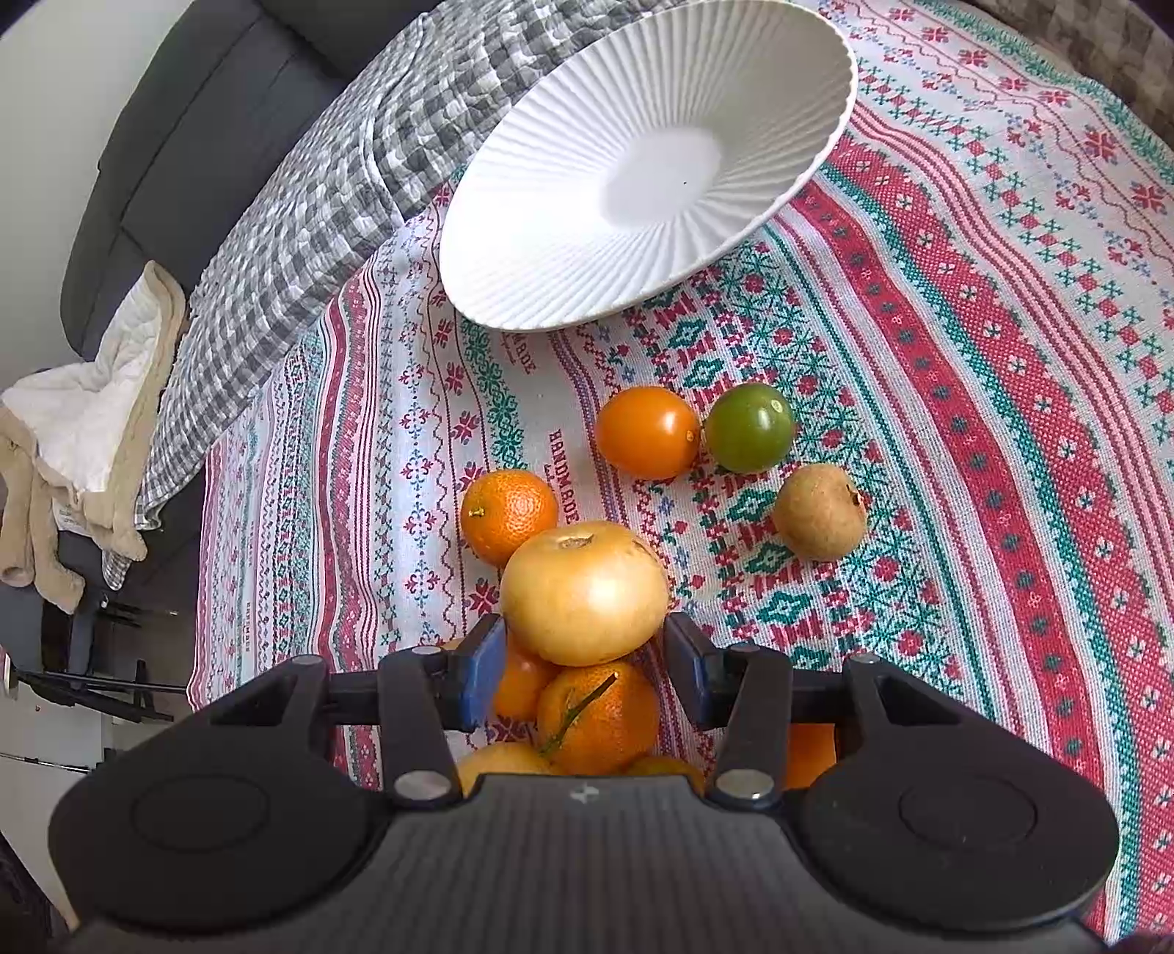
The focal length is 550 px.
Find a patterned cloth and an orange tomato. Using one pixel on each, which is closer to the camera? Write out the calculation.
Patterned cloth: at (960, 306), depth ≈ 13.1 cm
Orange tomato: at (646, 432), depth ≈ 16.8 cm
Depths: 13.1 < 16.8
Answer: patterned cloth
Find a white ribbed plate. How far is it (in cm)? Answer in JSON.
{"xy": [670, 137], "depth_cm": 22.0}
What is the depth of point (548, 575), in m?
0.147
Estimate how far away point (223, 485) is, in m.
0.474
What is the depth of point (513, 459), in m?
0.233
